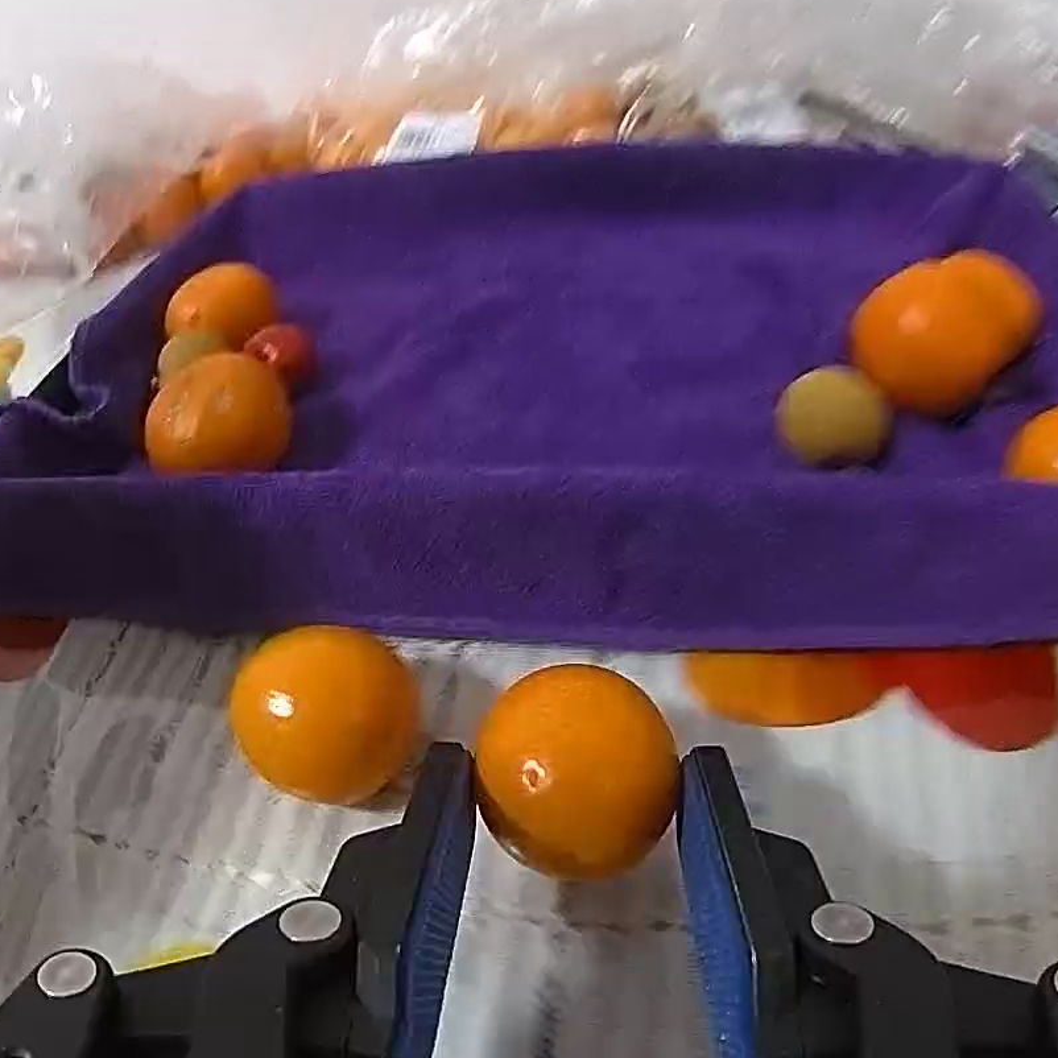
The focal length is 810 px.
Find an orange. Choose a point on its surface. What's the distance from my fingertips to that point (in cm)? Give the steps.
Where the fingertips would meet: pixel (583, 786), depth ≈ 12.9 cm
Orange: pixel (578, 771), depth ≈ 10.8 cm
Ahead = object depth - fingertip depth = 10.8 - 12.9 = -2.1 cm
Right of the fingertips ≈ -0.1 cm
Down from the fingertips ≈ -0.8 cm
Total distance = √(ahead² + right² + down²) = √((-2.1)² + (-0.1)² + (-0.8)²) = 2.2 cm
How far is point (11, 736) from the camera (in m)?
0.163
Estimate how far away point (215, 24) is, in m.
0.398
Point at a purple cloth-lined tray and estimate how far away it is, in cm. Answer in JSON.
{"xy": [602, 537], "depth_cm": 15.0}
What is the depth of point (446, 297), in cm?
27.3
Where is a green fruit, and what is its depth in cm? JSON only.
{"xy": [833, 416], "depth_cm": 18.2}
